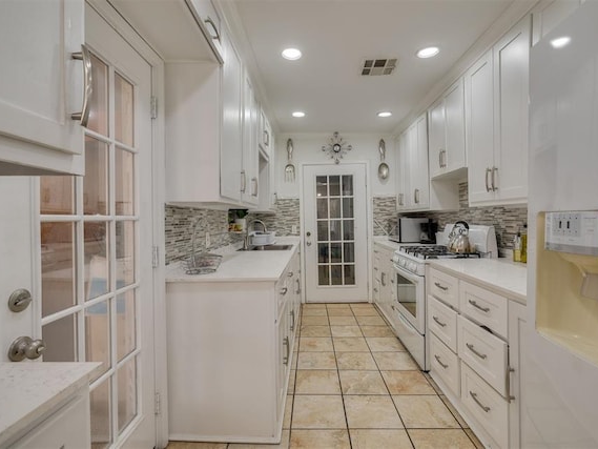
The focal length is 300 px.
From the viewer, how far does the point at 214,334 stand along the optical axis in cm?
159

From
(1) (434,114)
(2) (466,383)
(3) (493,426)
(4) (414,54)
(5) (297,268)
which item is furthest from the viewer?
(5) (297,268)

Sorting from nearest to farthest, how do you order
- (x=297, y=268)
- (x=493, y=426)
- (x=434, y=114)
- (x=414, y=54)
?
(x=493, y=426), (x=414, y=54), (x=434, y=114), (x=297, y=268)

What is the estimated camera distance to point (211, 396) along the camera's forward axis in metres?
1.60

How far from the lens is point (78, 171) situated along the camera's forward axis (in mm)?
621

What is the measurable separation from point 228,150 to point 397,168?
10.0ft

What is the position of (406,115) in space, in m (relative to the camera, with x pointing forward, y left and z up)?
(3.58, -1.29, 1.31)

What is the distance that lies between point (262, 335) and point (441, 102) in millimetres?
2585

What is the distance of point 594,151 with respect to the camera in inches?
26.4

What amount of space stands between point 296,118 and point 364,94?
0.98 meters

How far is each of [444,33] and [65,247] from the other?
242cm

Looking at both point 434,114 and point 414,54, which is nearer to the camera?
point 414,54

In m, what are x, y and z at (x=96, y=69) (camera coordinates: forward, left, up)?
(1.18, 0.78, 0.59)

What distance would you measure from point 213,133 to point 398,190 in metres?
3.16

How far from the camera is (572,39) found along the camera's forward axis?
2.47 feet

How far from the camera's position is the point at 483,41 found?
6.61 ft

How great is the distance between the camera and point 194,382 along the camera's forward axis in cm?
160

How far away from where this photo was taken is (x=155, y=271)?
5.03 feet

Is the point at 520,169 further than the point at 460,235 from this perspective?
No

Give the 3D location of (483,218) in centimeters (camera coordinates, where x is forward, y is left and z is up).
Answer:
(265, -166, 6)

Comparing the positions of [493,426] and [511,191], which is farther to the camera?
[511,191]

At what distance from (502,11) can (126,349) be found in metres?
2.73

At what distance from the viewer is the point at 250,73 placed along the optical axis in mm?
2460
